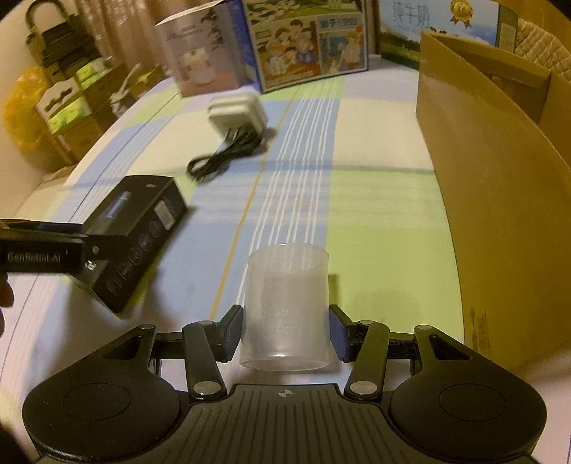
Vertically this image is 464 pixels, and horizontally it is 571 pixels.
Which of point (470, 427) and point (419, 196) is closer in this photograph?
point (470, 427)

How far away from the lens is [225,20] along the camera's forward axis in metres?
0.329

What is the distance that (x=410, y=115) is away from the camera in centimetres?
31.2

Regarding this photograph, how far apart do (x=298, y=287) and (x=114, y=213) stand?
7.35 inches

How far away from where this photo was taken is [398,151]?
0.876ft

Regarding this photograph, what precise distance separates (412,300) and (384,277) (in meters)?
0.027

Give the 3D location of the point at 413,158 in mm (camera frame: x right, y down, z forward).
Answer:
(141, -98, 258)

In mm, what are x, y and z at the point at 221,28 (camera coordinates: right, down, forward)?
(-107, -376, 336)

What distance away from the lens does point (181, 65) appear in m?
0.402

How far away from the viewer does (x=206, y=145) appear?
1.095 feet

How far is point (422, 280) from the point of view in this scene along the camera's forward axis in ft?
0.584

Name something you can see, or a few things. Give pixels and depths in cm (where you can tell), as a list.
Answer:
- clear plastic cup [286,307]
- open cardboard box [500,200]: 10.8 cm

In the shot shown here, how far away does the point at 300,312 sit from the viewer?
124 millimetres

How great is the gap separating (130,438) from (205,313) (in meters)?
0.158

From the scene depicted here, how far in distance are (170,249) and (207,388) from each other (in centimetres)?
20.0

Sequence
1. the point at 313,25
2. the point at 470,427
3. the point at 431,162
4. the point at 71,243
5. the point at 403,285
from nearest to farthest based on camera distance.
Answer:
the point at 470,427
the point at 71,243
the point at 403,285
the point at 431,162
the point at 313,25

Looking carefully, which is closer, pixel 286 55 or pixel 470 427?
pixel 470 427

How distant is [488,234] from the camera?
0.123 metres
